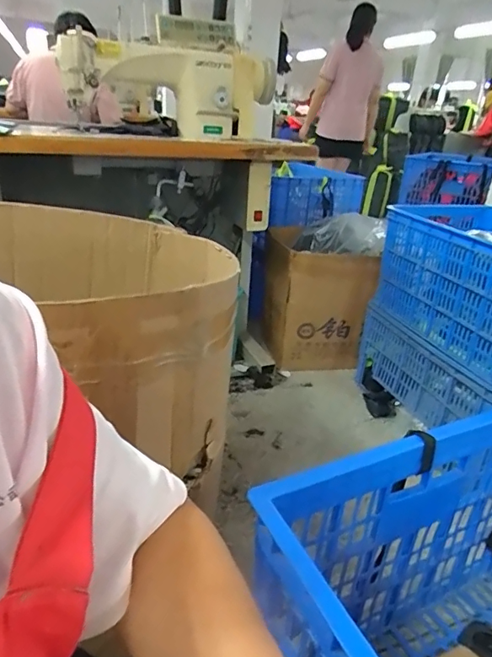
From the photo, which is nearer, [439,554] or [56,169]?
[439,554]

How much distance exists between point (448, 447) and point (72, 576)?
2.086 feet

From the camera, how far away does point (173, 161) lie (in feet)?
4.267

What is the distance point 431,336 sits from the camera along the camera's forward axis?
1252 millimetres

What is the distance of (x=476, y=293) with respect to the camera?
43.28 inches

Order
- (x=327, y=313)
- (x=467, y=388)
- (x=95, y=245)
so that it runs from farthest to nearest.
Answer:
1. (x=327, y=313)
2. (x=467, y=388)
3. (x=95, y=245)

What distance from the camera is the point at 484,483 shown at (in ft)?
2.703

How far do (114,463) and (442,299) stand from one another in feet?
3.564

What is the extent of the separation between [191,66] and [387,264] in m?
0.771

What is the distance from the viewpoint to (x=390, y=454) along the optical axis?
0.667 meters

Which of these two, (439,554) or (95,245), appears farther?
(95,245)

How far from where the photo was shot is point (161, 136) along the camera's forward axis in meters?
1.289

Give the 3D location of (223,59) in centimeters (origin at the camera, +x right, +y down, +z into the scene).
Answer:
(-6.0, -72.1, 127.7)

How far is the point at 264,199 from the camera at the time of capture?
1.337 m

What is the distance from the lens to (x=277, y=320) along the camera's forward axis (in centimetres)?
164.8

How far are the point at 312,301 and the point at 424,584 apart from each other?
934mm

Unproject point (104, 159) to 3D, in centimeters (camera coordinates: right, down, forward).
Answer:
(-36.8, -43.9, 124.0)

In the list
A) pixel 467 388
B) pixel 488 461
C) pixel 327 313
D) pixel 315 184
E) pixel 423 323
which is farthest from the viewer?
pixel 315 184

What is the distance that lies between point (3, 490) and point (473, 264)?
1123 mm

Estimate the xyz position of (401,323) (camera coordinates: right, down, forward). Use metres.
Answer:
(0.447, -0.015, 1.366)

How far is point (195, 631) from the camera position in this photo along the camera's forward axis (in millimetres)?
266

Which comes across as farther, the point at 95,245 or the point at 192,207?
the point at 192,207

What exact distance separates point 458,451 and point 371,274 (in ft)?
2.749
